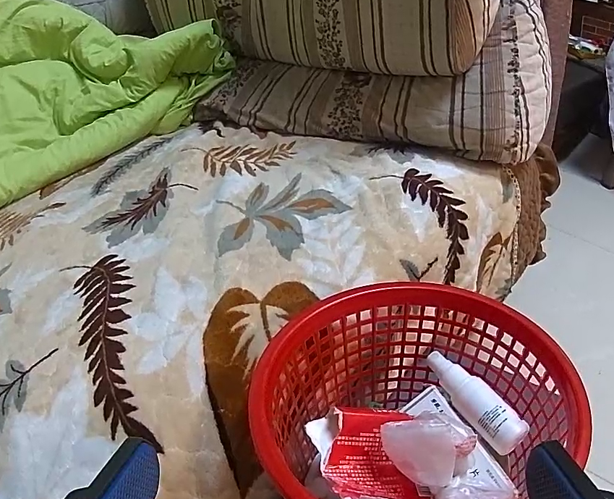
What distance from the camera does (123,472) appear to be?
0.284ft

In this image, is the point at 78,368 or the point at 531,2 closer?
the point at 78,368

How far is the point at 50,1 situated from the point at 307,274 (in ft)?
2.826

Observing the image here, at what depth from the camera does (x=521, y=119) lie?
0.512 meters

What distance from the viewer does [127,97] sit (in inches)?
28.70

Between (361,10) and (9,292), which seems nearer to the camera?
(9,292)

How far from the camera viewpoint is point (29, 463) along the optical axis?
0.710ft

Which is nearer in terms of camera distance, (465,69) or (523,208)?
(465,69)

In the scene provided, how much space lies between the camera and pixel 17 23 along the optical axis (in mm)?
672

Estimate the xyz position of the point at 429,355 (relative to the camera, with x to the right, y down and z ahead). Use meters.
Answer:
(0.097, 0.082, 0.334)

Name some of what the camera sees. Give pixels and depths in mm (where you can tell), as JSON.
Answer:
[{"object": "red mesh basket", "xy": [416, 335]}, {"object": "white spray bottle", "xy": [478, 400], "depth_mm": 288}, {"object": "red wrapper", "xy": [373, 462], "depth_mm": 263}]

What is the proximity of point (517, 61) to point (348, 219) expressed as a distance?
1.089ft

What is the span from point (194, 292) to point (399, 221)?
0.213 m

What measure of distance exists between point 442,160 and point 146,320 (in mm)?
416

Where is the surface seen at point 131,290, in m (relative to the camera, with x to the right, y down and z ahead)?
(-0.150, 0.031, 0.358)

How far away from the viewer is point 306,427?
284 mm

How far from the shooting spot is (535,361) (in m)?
0.274

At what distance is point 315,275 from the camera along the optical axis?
372 millimetres
